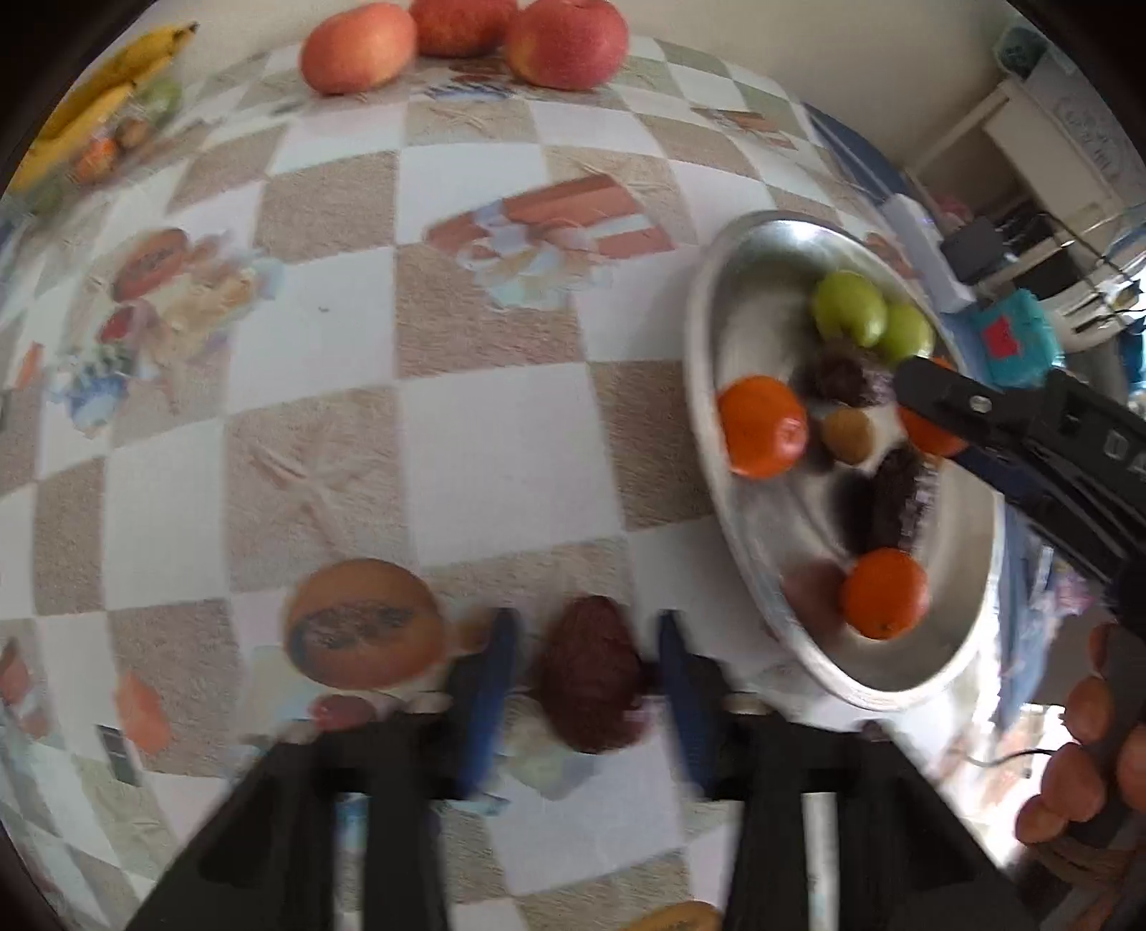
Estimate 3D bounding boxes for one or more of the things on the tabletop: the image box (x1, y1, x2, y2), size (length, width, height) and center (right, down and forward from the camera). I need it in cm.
1. dark red fruit: [535, 596, 647, 753], [4.2, 2.6, 2.5], [0.3, 5.8, 11.3] cm

